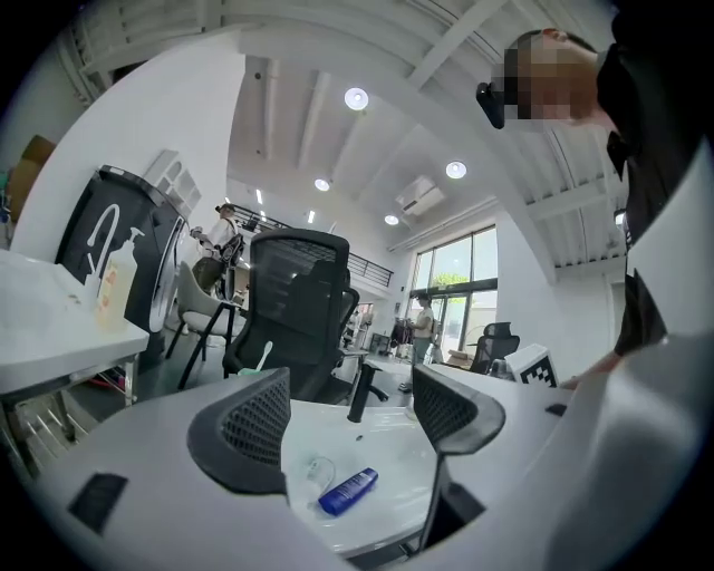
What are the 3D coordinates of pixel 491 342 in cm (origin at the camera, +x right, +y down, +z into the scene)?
(139.9, 56.9, 136.7)

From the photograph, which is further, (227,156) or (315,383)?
(227,156)

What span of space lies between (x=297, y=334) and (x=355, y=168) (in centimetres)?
605.0

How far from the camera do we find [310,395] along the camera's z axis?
45.3 cm

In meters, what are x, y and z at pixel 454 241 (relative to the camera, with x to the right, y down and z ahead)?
(3.393, -1.499, 4.995)

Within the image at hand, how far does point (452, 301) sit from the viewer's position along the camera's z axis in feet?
14.760

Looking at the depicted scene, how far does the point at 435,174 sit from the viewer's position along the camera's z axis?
3970 millimetres

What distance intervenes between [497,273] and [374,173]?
183.86 inches

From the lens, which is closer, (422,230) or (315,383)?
(315,383)

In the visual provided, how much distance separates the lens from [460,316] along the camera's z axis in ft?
13.386

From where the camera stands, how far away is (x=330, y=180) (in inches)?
224.21

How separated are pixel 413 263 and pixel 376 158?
3932 millimetres

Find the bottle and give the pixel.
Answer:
[348,491]

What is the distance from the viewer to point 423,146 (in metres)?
3.428

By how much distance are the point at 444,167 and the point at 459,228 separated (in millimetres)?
1835

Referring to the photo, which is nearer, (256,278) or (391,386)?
(256,278)

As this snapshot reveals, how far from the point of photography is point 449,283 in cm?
476.1

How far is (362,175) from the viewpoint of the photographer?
5131mm
